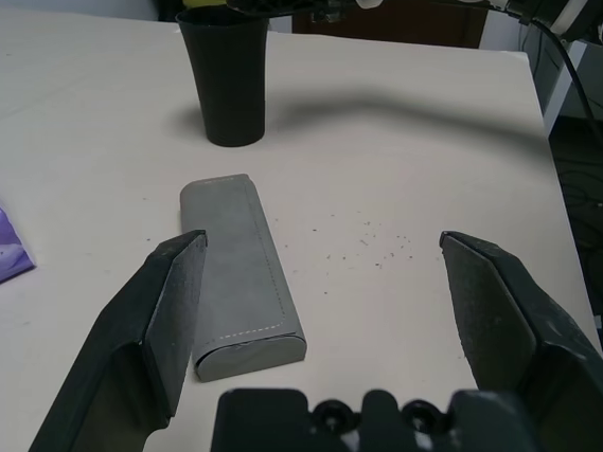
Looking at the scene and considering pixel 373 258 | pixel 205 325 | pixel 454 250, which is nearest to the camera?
pixel 454 250

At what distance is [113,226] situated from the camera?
317mm

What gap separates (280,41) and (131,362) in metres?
0.711

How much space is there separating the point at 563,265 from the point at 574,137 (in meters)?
2.035

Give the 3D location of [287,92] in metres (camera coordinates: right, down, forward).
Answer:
(-0.017, -0.169, 0.523)

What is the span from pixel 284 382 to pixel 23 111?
0.470 meters

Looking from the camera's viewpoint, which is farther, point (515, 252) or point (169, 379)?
point (515, 252)

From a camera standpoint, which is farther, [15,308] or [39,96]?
[39,96]

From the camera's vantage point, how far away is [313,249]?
29.6 cm

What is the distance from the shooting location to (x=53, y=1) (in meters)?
1.644

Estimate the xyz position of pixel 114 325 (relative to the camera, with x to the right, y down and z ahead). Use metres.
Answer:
(-0.036, 0.019, 0.079)

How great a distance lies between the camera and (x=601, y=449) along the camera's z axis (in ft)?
0.226

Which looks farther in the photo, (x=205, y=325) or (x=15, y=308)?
(x=15, y=308)

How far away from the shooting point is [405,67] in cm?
59.2

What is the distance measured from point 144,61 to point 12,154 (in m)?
0.287

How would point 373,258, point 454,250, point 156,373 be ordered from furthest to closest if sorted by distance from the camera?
point 373,258 > point 454,250 > point 156,373

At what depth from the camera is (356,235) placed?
0.308 metres

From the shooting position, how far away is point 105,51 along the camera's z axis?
0.668 m

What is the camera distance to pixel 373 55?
63.8cm

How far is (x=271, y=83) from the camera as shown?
549mm

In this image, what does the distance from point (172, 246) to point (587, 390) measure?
3.64 inches

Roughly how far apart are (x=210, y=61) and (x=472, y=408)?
0.349 m

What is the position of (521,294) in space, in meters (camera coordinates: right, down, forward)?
(0.047, 0.015, 0.090)
